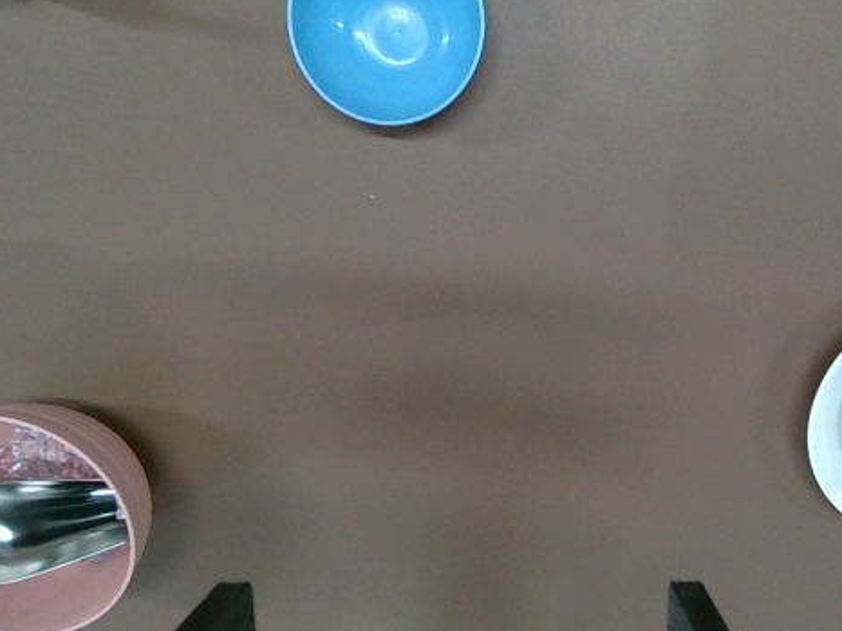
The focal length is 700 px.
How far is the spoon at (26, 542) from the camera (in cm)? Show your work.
Real size ≈ 8.1 cm
Edges: (21, 481), (29, 577)
Size in the image = √((29 − 21)² + (577 − 481)²) = 96 px
Distance = focal length × real size ÷ size in the image = 700 × 8.1 ÷ 96 = 59.1 cm
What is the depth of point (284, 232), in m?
0.571
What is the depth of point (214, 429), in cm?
62.1
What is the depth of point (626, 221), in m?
0.567
